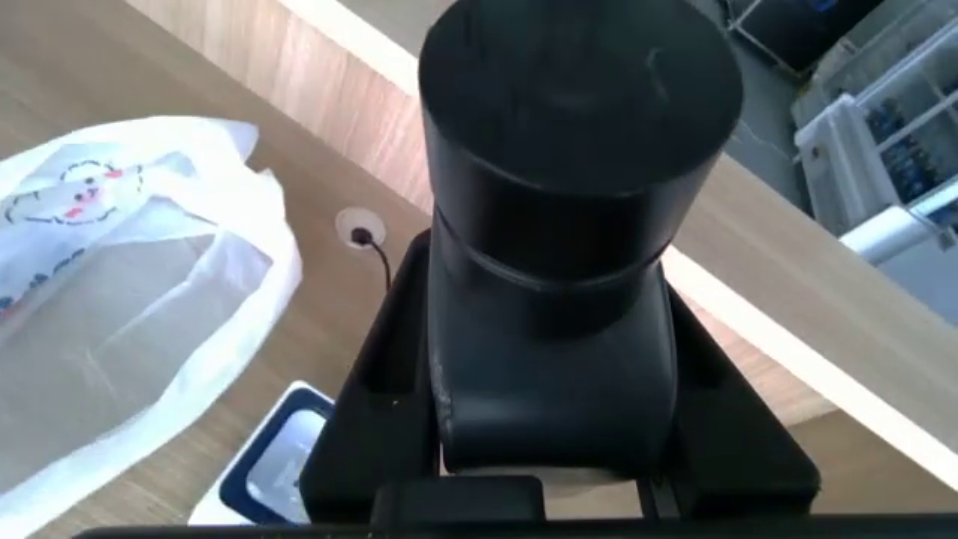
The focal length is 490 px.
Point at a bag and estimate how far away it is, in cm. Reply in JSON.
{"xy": [151, 268], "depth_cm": 38.0}
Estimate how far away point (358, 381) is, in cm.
8.4
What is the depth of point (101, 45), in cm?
46.0
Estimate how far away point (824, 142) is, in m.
2.767
